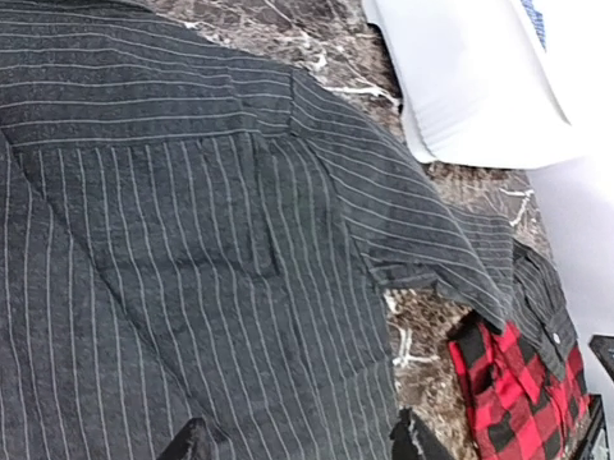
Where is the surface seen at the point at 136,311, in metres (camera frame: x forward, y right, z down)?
(0.231, -0.095, 0.046)

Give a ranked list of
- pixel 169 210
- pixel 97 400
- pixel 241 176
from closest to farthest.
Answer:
pixel 97 400 < pixel 169 210 < pixel 241 176

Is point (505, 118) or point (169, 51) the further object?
point (505, 118)

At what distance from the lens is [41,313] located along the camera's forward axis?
18.4 centimetres

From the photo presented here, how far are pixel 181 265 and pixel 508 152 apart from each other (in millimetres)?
342

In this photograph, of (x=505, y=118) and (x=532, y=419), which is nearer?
(x=505, y=118)

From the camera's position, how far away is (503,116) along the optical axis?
33.3 cm

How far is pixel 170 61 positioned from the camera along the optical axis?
271 mm

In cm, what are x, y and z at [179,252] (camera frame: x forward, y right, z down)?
(25.4, -7.6, 1.4)

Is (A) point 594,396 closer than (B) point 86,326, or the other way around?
(B) point 86,326

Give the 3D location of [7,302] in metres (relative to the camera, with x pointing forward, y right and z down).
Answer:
(0.172, -0.141, 0.036)

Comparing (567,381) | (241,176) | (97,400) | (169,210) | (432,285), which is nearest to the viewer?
(97,400)

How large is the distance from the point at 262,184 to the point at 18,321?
0.578ft

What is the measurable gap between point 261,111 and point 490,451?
1.231ft

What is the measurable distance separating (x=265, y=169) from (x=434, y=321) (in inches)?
8.40

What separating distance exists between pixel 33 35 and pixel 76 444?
23.0 centimetres

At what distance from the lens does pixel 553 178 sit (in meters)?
0.649

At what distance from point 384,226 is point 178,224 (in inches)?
6.26

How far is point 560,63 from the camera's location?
55.0 cm

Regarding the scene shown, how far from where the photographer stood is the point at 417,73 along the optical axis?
39.6cm

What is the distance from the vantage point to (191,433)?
8.3 centimetres

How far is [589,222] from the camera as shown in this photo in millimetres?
616

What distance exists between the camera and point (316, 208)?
311 mm
